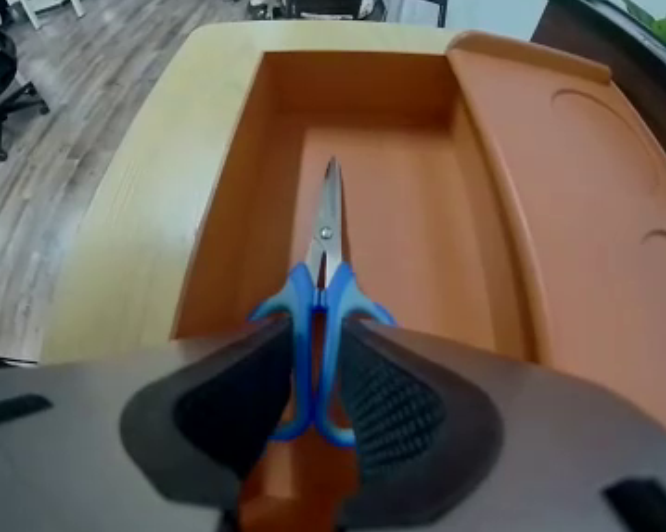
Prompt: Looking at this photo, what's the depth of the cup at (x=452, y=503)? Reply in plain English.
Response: I can't see the cup here.

Prompt: Give the pixel coordinates of a pale wood desk.
Response: (x=149, y=212)

Prompt: What distance is the point at (x=206, y=12) from the camera at? Reply in plain English.
Response: Somewhere near 1.363 m.

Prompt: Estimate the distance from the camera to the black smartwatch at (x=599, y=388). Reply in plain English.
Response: I can't tell, because I don't see any black smartwatch.

